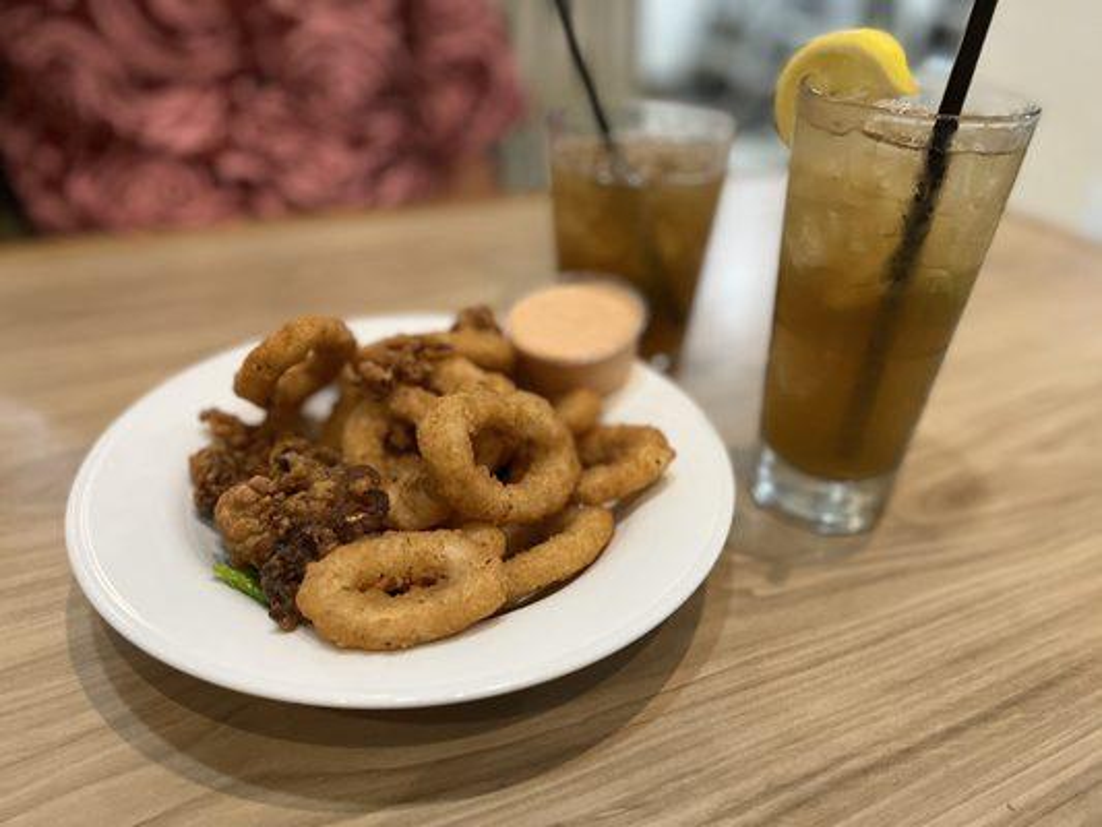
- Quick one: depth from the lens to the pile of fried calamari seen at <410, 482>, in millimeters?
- 471 mm, roughly.
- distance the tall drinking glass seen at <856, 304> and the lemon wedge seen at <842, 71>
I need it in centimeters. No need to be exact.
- It comes to 9 cm.
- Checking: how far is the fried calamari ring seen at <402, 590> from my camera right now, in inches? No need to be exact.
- 17 in, roughly.
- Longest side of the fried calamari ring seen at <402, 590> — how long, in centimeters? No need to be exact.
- My estimate is 7 cm.
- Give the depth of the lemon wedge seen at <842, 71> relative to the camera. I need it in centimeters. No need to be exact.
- It's 45 cm away.
